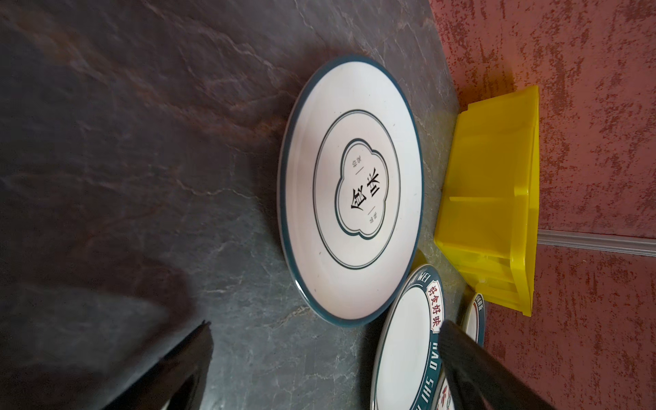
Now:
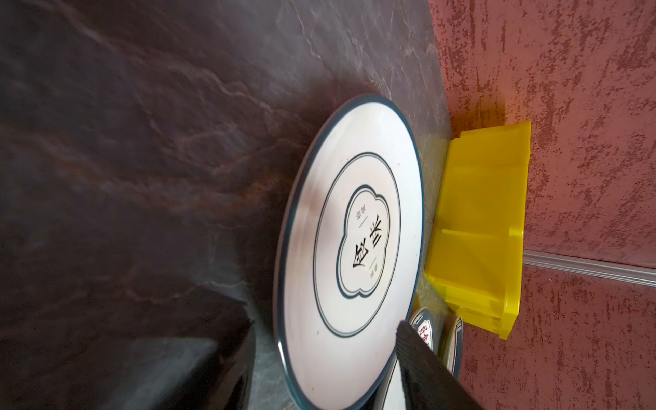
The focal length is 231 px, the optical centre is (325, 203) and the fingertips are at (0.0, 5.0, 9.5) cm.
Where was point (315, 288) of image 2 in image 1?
[316, 216]
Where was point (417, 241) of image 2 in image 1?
[417, 199]
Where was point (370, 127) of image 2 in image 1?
[361, 86]
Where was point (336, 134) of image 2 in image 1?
[324, 86]
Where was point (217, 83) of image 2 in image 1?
[231, 44]
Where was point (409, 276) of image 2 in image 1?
[410, 231]
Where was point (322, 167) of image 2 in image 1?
[313, 114]
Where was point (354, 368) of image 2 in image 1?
[356, 294]
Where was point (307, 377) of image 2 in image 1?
[311, 281]
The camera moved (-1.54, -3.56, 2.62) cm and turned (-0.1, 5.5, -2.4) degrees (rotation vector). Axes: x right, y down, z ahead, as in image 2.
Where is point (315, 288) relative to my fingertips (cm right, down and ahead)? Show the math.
Same point in image 1: (316, 216)
Lens distortion: small
Corrected for the turn = (316, 216) rotated by (0.1, -5.5, 2.4) degrees = (293, 215)
Disparity in y = 215 − 288 = -73 px
Pixels from centre = 215 − 203 = 12 px
Depth = (focal length × move down − pixels from centre × move ahead) ÷ disparity = (231 × (-3.56) − 12 × 2.62) ÷ (-73) = (-822.36 − 31.44) ÷ (-73) = -853.8 ÷ (-73) = 11.7 cm
Right of the camera ≈ -0.5 cm
Down from the camera ≈ 4.0 cm
Offset = (right, down, depth) − fingertips = (-0.5, 4.0, 11.7) − (0.0, 5.0, 9.5) = (-0.5, -1.0, 2.2) cm
Between the fingers? no
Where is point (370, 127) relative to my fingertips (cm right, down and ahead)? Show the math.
Same point in image 1: (361, 86)
Lens distortion: small, but non-square pixels can throw off triangulation
Estimated depth ≈ 14.7 cm
Right of the camera ≈ 2.9 cm
Down from the camera ≈ -4.5 cm
Offset = (right, down, depth) − fingertips = (2.9, -4.5, 14.7) − (0.0, 5.0, 9.5) = (2.9, -9.5, 5.2) cm
Between the fingers? no
